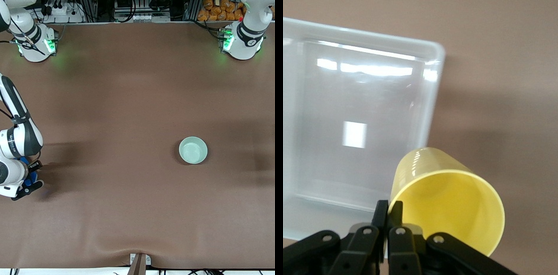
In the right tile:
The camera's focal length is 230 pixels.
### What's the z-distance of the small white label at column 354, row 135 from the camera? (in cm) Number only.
41.8

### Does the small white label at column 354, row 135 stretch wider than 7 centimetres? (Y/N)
N

